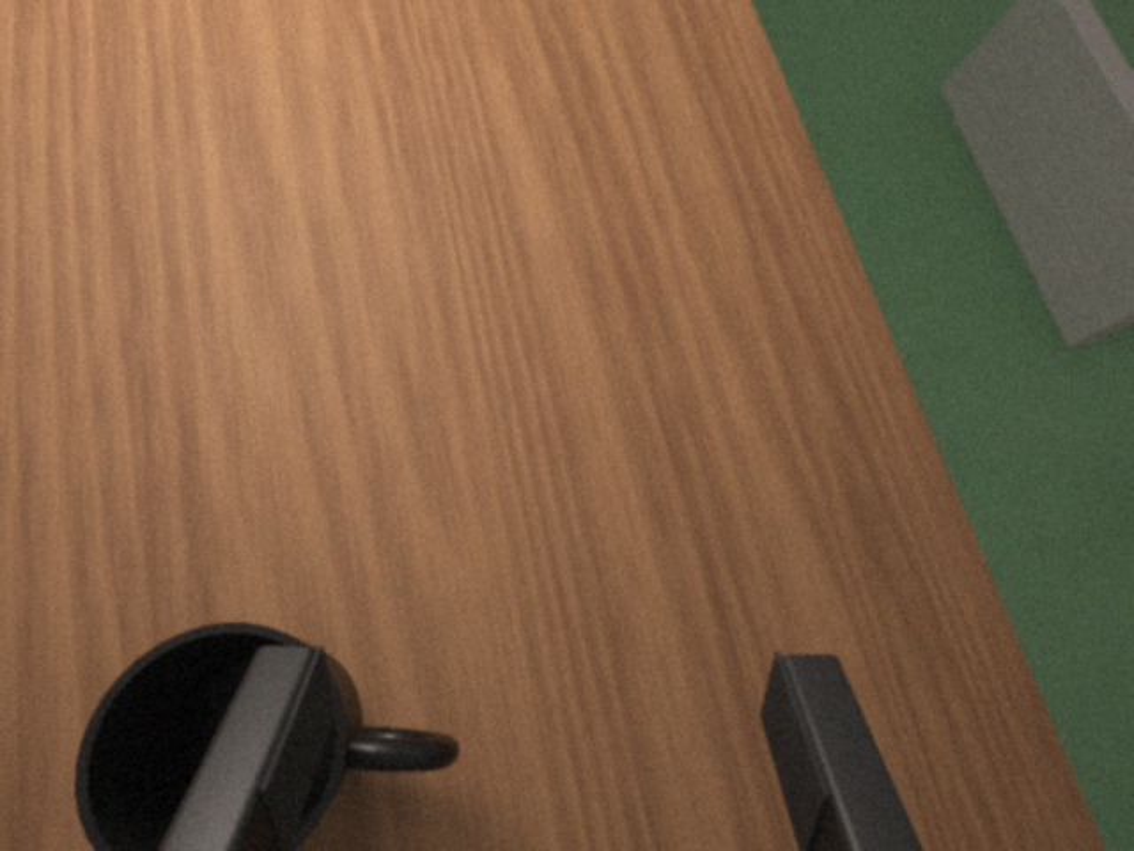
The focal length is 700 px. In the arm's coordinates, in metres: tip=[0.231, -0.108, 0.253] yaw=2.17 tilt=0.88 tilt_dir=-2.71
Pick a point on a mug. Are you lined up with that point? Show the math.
Mug: pixel (181, 720)
Spot straight below the gripper: (464, 683)
Gap right in the picture: about -0.109 m
Gap up in the picture: about -0.015 m
Picture right, in the arm's axes = (cos(yaw), sin(yaw)) = (cos(2.17), sin(2.17)) = (-0.564, 0.826)
Picture up, in the arm's axes = (-sin(yaw), cos(yaw)) = (-0.826, -0.564)
Move = gap right * picture right + gap up * picture up = -0.109 * (-0.564, 0.826) + (-0.015) * (-0.826, -0.564) = (0.074, -0.082) m
New position = tip + move = (0.231, -0.108) + (0.074, -0.082) = (0.305, -0.190) m
Length of the move = sqrt(0.074^2 + (-0.082)^2) = 0.110 m
Lined up (within 0.02 m)? 0.110 >= 0.02, so no
